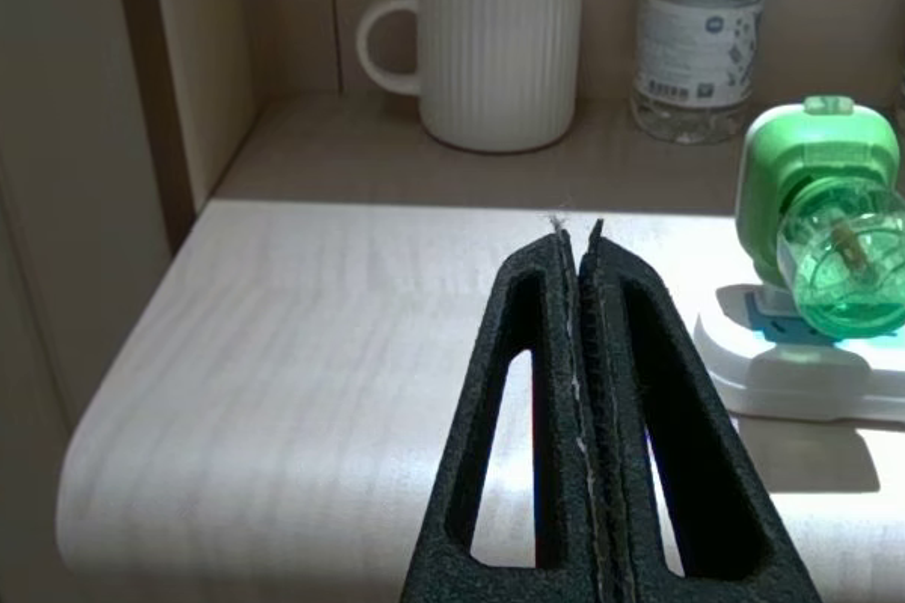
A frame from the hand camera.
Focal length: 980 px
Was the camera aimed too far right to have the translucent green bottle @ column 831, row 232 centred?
no
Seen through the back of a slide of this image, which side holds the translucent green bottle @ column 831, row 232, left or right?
left
